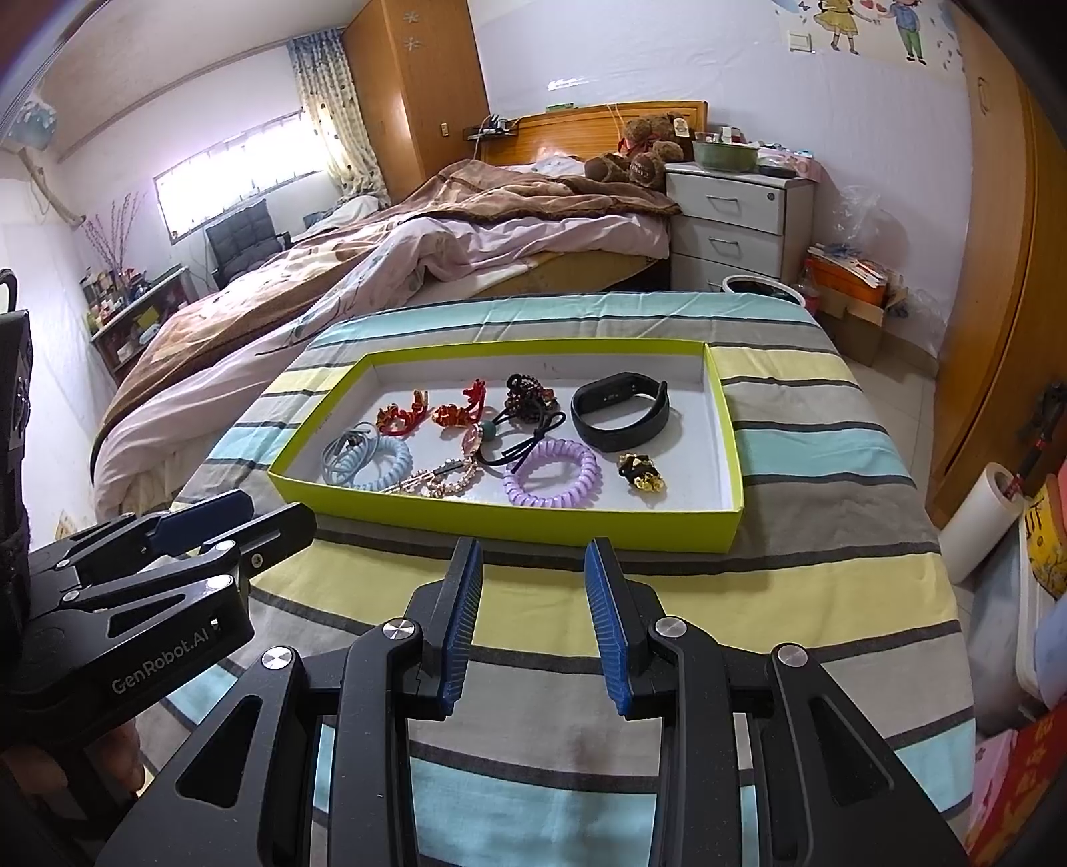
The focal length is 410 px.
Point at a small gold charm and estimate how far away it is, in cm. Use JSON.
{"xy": [641, 475], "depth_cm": 21.5}
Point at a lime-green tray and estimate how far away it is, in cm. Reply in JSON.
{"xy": [507, 524], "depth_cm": 19.7}
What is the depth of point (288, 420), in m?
0.336
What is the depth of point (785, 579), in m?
0.163
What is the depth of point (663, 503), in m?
0.209
